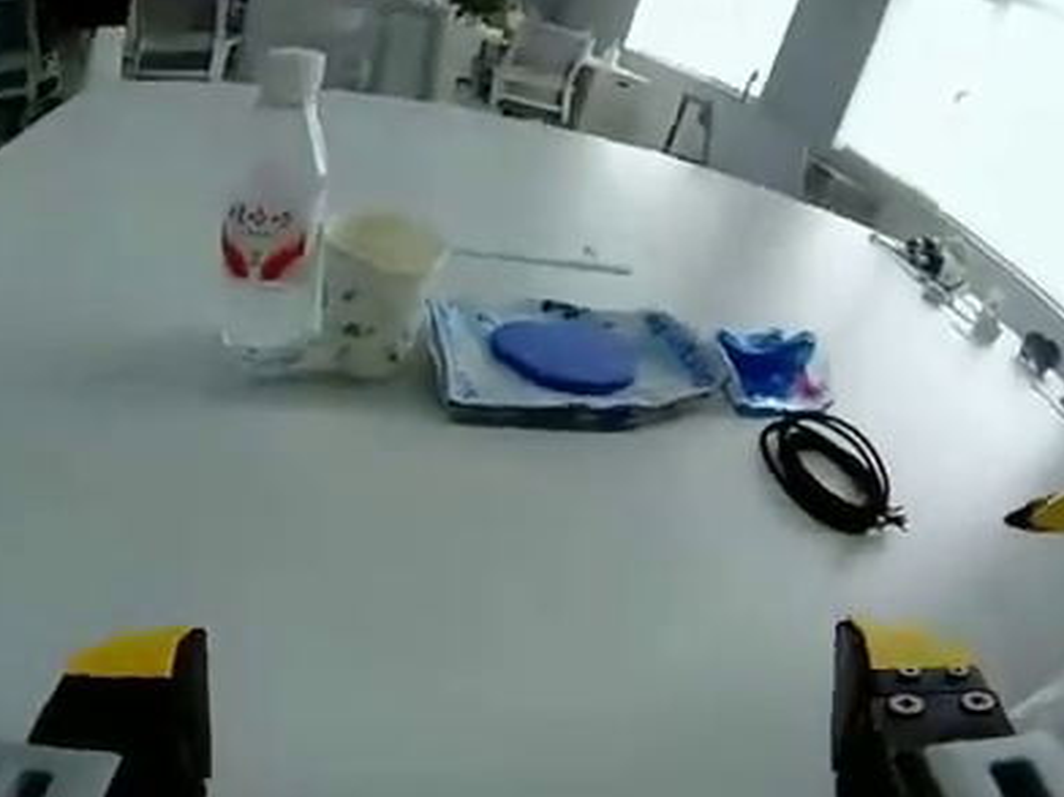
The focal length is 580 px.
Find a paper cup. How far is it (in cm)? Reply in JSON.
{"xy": [360, 303], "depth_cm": 29.3}
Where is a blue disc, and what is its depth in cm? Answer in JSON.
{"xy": [572, 357], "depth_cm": 39.0}
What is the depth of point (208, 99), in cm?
70.9
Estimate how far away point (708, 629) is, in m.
0.256
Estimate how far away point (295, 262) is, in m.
0.269
